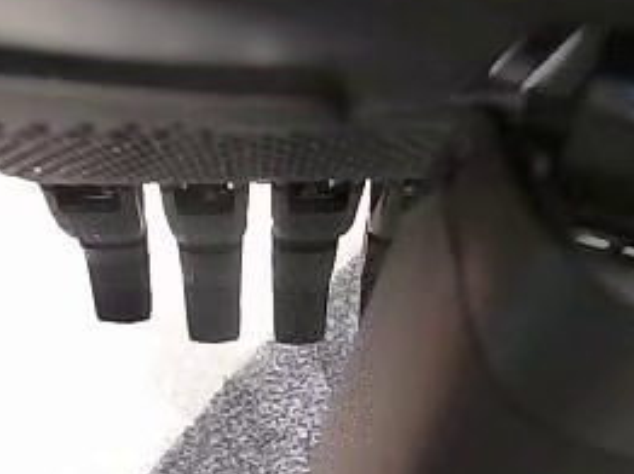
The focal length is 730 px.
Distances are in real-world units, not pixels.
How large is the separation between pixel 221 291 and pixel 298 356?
1.391 feet

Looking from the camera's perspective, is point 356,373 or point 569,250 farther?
point 356,373

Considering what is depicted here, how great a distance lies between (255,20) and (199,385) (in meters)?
0.529

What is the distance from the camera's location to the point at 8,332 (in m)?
0.557

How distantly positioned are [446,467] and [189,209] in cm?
8.3

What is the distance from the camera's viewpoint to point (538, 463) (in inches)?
2.42

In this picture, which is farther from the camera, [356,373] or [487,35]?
[356,373]

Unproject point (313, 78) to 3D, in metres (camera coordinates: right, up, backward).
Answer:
(0.000, 0.013, -0.063)

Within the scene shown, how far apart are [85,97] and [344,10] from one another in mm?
24

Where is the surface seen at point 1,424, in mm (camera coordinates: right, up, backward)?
(-242, -142, -528)

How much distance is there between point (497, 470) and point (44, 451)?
0.532 m

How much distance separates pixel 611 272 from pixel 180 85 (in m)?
0.037

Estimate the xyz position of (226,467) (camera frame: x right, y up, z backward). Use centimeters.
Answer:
(-7.0, -17.8, -54.2)

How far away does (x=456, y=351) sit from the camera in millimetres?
64

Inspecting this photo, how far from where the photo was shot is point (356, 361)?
8.3cm

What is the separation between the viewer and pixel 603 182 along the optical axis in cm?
6.3

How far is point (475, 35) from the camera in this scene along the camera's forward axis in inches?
2.38

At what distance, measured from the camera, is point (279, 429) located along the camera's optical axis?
55.7 cm

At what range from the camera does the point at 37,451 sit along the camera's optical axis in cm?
52.4

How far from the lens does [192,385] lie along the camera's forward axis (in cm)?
56.2
